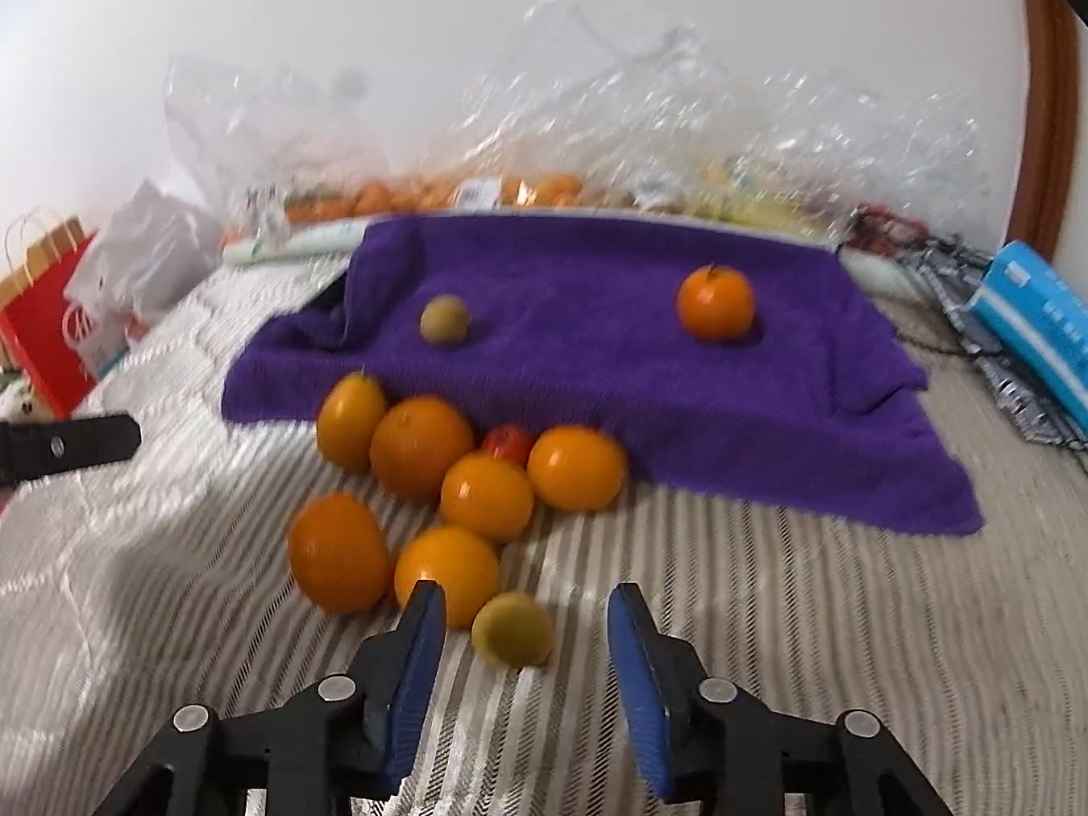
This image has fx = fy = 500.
To fit around the small yellow fruit seen at x=513, y=627, the fingers should spread 1.0 in.
The estimated depth of the tangerine seen at x=338, y=555 from the camera is 5.9 in.
The 3D distance between the tangerine seen at x=338, y=555 and the small yellow fruit seen at x=513, y=627 comes to 2.4 in.
